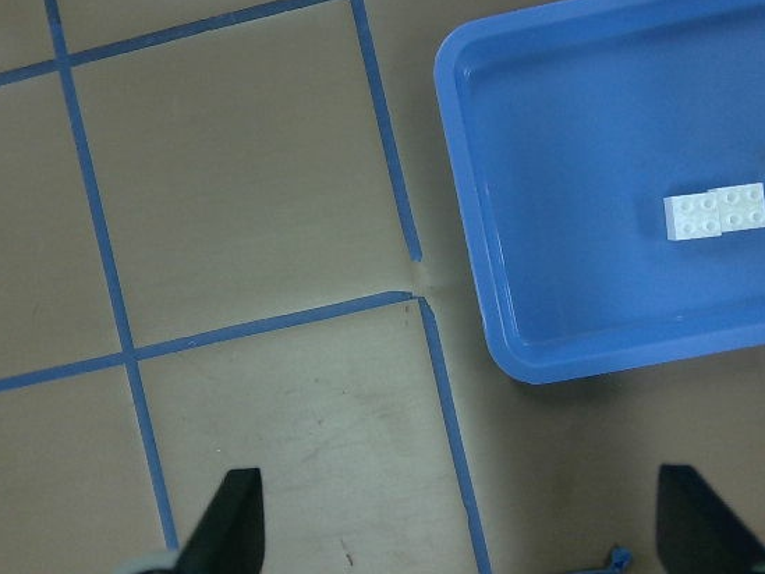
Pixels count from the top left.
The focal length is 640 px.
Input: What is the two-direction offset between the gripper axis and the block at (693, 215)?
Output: right 18.9 centimetres, up 4.4 centimetres
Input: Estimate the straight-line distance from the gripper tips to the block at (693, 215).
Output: 36.5 centimetres
